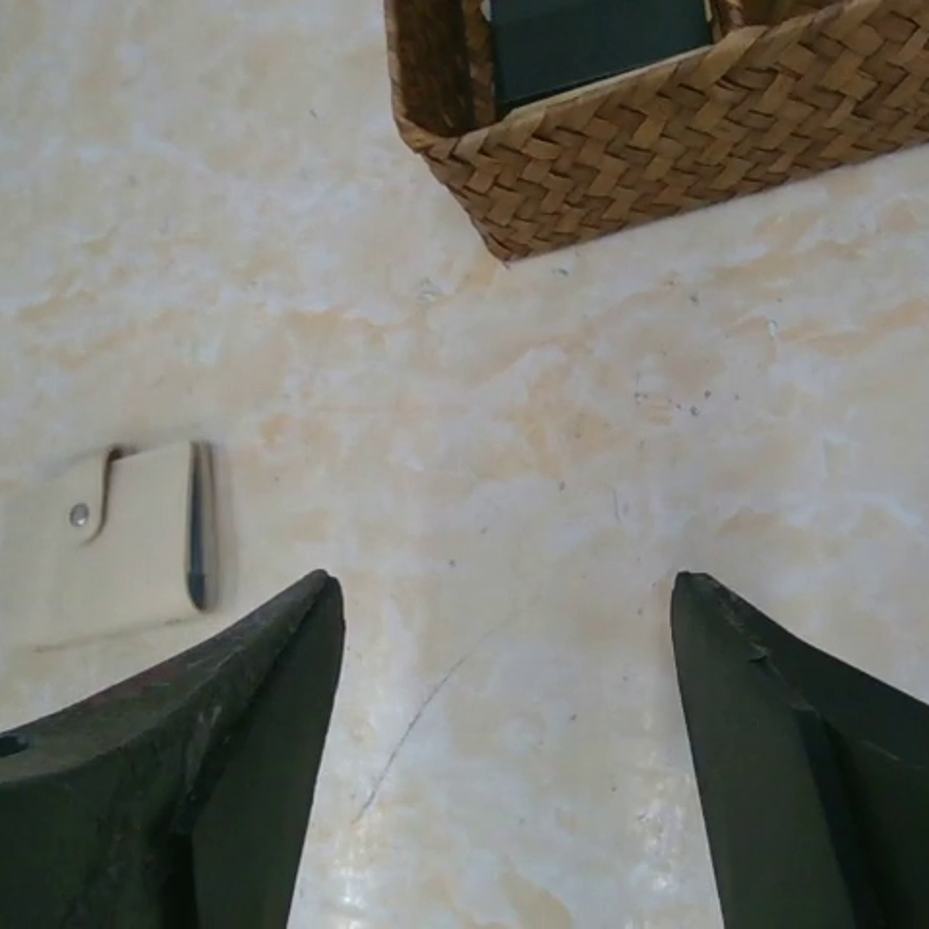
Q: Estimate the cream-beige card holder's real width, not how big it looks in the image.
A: 7.6 cm
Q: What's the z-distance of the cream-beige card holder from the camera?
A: 34.9 cm
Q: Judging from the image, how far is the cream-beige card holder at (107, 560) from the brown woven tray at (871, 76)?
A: 33.6 cm
